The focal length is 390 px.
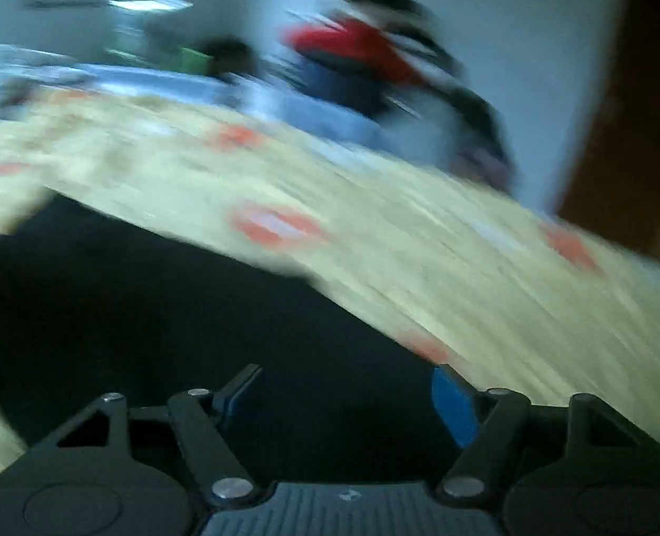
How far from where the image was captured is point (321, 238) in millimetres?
378

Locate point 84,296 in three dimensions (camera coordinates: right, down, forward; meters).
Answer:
(-0.162, 0.017, 0.223)

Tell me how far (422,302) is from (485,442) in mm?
254

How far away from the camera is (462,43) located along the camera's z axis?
203.8 cm

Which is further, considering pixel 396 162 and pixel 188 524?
pixel 396 162

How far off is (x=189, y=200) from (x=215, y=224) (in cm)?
6.0

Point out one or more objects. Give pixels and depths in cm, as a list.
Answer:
- dark sheet (154,305): 22.1 cm

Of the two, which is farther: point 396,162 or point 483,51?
point 483,51

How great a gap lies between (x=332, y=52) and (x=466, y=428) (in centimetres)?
190.2

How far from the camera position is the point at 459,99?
210.2 cm

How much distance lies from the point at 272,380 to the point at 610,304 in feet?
1.29

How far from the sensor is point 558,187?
82.94 inches

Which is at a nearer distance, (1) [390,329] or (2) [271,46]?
(1) [390,329]

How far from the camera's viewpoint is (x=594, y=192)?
6.541ft

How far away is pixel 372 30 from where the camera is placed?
1635 millimetres

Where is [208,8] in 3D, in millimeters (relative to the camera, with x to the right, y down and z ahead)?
(-931, -1937, 2376)

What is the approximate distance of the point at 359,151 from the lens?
2.238 feet

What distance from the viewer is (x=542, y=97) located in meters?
1.96
